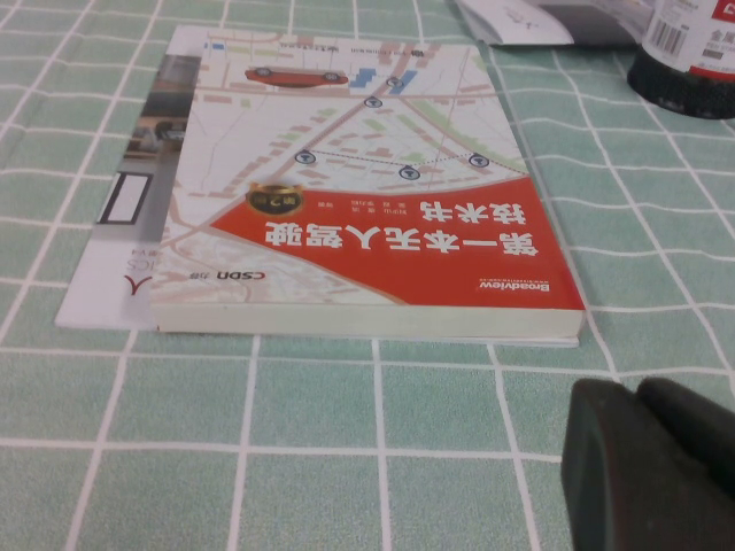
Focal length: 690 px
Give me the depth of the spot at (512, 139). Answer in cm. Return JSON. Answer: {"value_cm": 39.7}
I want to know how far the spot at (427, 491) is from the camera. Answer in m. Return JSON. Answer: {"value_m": 0.241}
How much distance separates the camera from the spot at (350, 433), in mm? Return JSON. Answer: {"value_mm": 256}
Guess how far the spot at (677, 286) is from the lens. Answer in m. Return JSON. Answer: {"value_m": 0.331}
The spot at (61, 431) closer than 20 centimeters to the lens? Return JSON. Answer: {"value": false}
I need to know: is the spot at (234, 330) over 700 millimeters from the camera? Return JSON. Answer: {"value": false}
